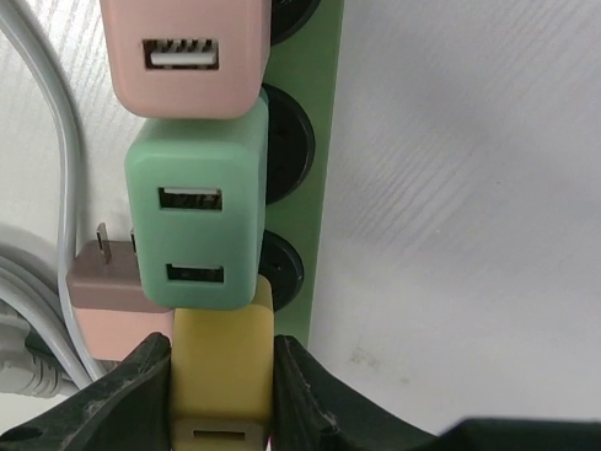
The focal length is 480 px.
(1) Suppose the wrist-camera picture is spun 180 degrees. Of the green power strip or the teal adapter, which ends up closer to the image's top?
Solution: the teal adapter
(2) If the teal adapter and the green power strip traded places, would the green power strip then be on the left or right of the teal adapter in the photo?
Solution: left
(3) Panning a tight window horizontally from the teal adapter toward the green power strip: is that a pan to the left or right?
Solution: right
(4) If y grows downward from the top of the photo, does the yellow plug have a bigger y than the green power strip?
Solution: yes
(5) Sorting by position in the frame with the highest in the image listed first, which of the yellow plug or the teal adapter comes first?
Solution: the teal adapter
